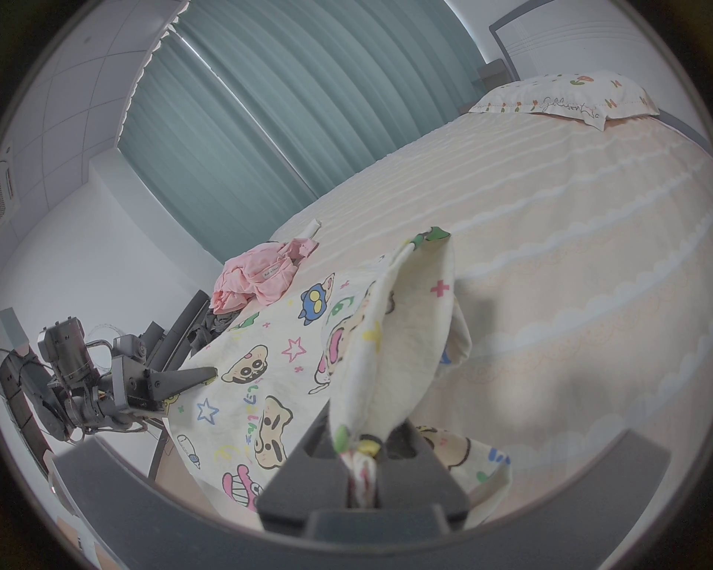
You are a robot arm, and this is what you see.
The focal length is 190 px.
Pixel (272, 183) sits 147cm from the camera.
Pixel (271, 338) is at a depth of 17cm.
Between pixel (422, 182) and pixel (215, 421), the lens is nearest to pixel (215, 421).
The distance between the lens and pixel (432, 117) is 101cm.
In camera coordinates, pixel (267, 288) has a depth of 42cm.
